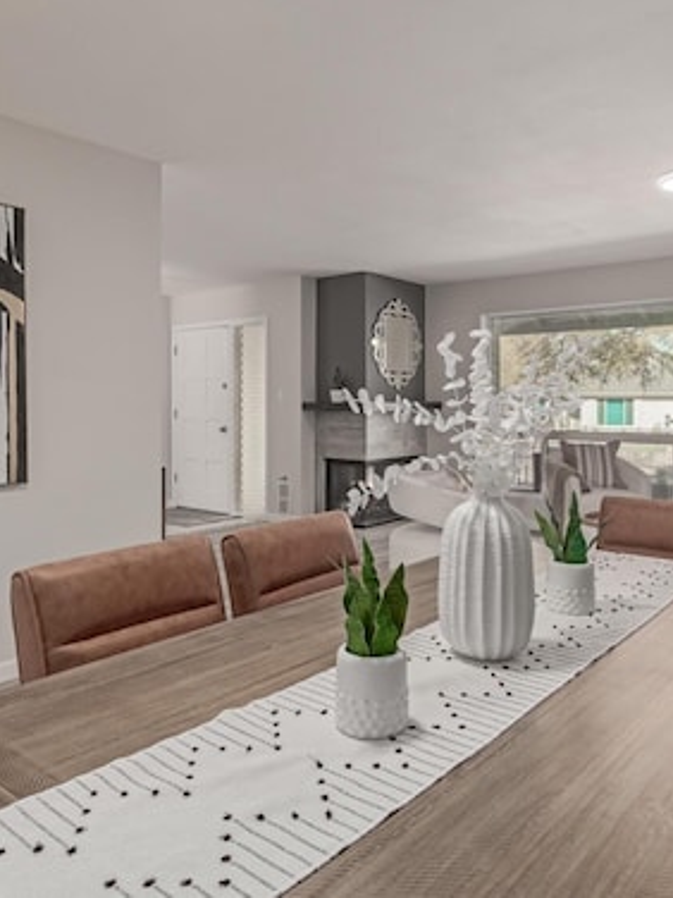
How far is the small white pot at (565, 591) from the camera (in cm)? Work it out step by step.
Opposite edges: (568, 562), (568, 616)
Real span ≈ 11.8 cm
Span in pixels = 616 − 562 = 54 px
Focal length ≈ 750 px
Distance from the camera = focal length × real span / span in pixels = 750 × 11.8 / 54 = 163.9 cm
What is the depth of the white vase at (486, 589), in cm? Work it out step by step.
Opposite edges: (486, 494), (486, 663)
Real span ≈ 30.3 cm
Span in pixels = 663 − 494 = 169 px
Distance from the camera = focal length × real span / span in pixels = 750 × 30.3 / 169 = 134.5 cm
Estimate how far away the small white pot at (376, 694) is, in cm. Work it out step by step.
Opposite edges: (371, 656), (371, 740)
Real span ≈ 11.9 cm
Span in pixels = 740 − 656 = 84 px
Distance from the camera = focal length × real span / span in pixels = 750 × 11.9 / 84 = 106.2 cm
